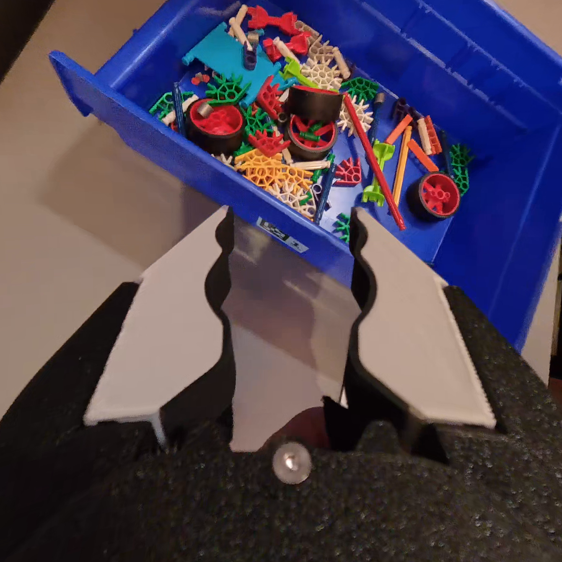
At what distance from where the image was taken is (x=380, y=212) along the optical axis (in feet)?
0.943

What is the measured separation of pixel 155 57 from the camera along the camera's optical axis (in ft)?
0.701

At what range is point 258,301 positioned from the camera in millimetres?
261

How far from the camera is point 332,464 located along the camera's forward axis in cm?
5.4

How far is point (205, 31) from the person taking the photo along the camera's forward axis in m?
0.245

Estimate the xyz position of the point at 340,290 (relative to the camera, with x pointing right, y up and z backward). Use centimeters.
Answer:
(5.0, -0.5, -27.5)

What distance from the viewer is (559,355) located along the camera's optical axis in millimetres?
319

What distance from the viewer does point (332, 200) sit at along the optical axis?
27.8cm

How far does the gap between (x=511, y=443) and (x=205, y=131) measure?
23.4 cm

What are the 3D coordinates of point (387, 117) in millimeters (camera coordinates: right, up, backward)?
(101, 154, -295)

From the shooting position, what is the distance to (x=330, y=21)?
269 mm

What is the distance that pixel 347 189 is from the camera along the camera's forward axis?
11.12 inches

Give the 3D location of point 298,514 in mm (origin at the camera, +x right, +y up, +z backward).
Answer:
(3, -31, -50)

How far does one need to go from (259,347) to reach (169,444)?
189 mm
